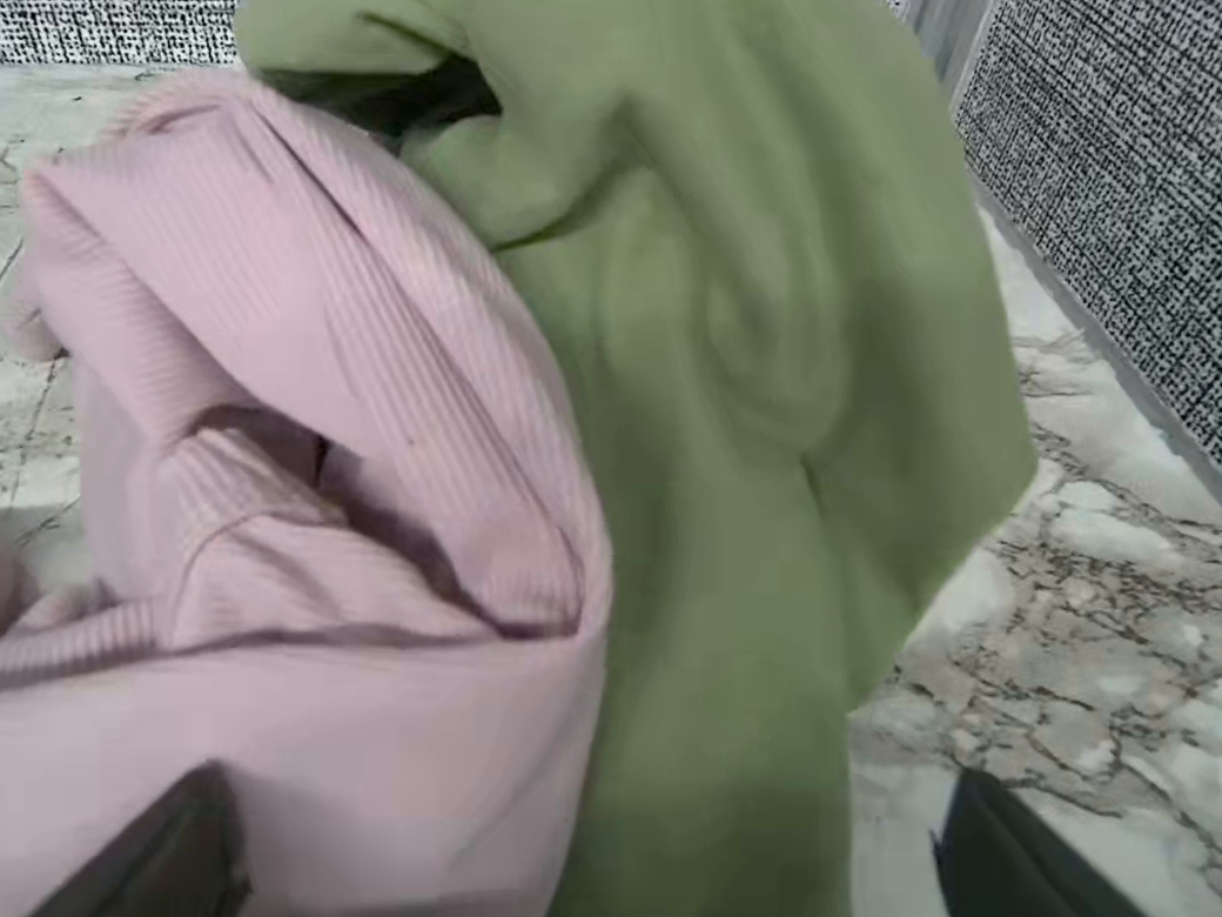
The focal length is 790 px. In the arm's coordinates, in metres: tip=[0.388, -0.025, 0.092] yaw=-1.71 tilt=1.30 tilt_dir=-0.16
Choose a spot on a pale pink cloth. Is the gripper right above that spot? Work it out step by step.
Pale pink cloth: pixel (291, 373)
Where the gripper would land: (578, 891)
Offset right in the picture ≈ -0.040 m
Offset up in the picture ≈ 0.043 m
Picture right, in the arm's axes = (cos(yaw), sin(yaw)) = (cos(-1.71), sin(-1.71)) = (-0.139, -0.990)
Picture up, in the arm's axes = (-sin(yaw), cos(yaw)) = (0.990, -0.139)
Move = offset right × picture right + offset up × picture up = -0.040 × (-0.139, -0.990) + 0.043 × (0.990, -0.139) = (0.048, 0.034) m
New position = tip + move = (0.388, -0.025) + (0.048, 0.034) = (0.436, 0.009) m
Length of the move = √(0.048² + 0.034²) = 0.059 m
Lined up (within 0.02 m)? 0.059 ≥ 0.02, so no
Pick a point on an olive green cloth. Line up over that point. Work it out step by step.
Olive green cloth: pixel (717, 202)
Where the gripper would land: (578, 891)
Offset right in the picture ≈ 0.017 m
Offset up in the picture ≈ 0.060 m
Picture right, in the arm's axes = (cos(yaw), sin(yaw)) = (cos(-1.71), sin(-1.71)) = (-0.139, -0.990)
Picture up, in the arm's axes = (-sin(yaw), cos(yaw)) = (0.990, -0.139)
Move = offset right × picture right + offset up × picture up = 0.017 × (-0.139, -0.990) + 0.060 × (0.990, -0.139) = (0.057, -0.025) m
New position = tip + move = (0.388, -0.025) + (0.057, -0.025) = (0.445, -0.050) m
Length of the move = √(0.057² + (-0.025)²) = 0.062 m
Lined up before the move (within 0.02 m)? 0.062 ≥ 0.02, so no
